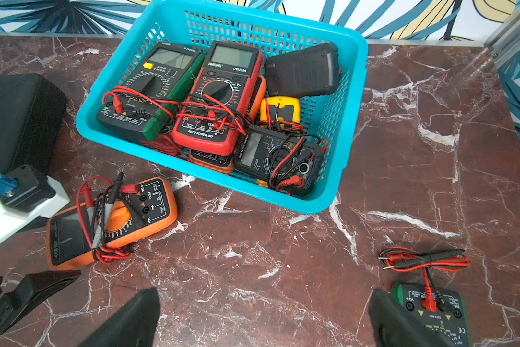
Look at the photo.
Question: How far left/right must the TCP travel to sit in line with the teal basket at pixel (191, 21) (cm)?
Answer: Maybe 12.5 cm to the left.

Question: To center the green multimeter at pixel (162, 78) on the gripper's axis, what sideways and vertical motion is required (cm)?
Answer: The gripper should go 14.5 cm to the left and 6.3 cm up.

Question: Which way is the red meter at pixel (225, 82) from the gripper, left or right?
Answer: That's left.

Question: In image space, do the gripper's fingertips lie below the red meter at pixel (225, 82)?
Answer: Yes.

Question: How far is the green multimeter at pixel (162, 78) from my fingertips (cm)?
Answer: The gap is 32.2 cm.

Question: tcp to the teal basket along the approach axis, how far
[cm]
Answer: It's 39.0 cm.

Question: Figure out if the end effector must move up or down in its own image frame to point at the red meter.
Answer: Up, in the image.

